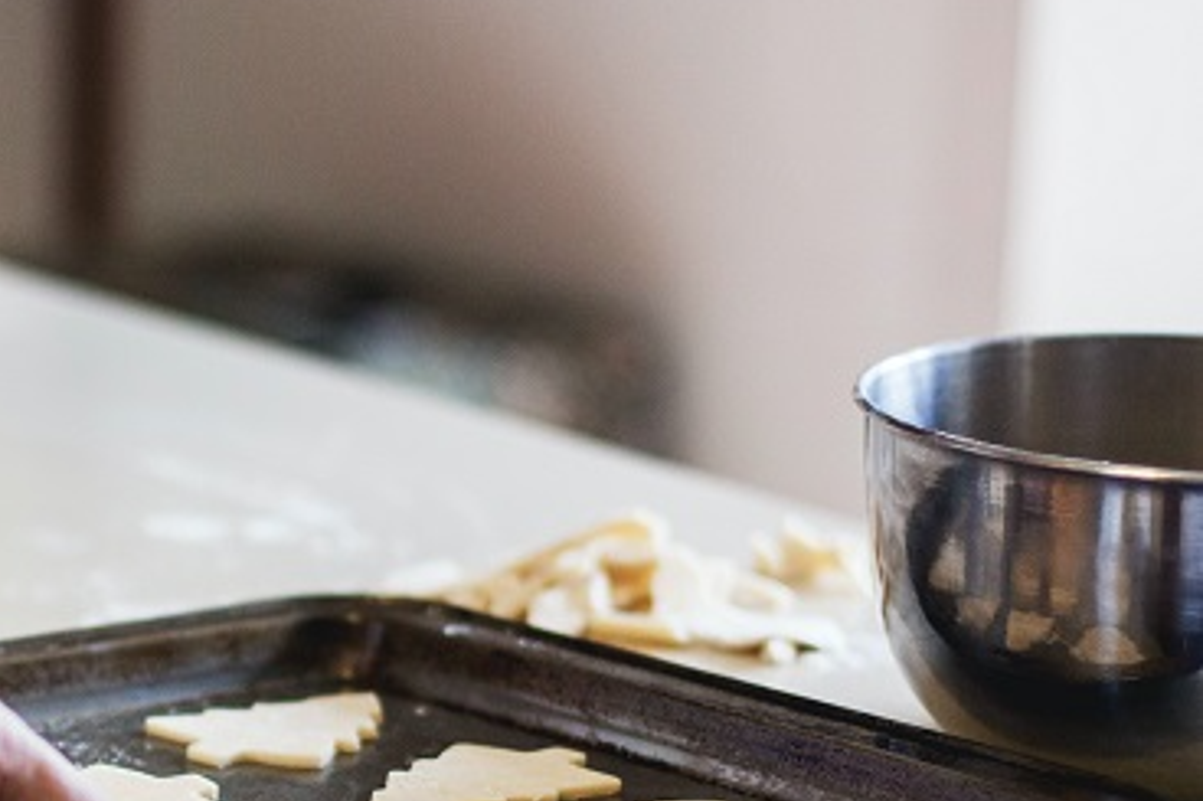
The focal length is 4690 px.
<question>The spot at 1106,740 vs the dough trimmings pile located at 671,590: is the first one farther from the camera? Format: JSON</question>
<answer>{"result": false}</answer>
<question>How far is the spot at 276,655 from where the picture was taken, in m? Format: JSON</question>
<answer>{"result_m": 1.49}</answer>
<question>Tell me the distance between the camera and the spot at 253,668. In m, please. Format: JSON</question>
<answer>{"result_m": 1.49}</answer>
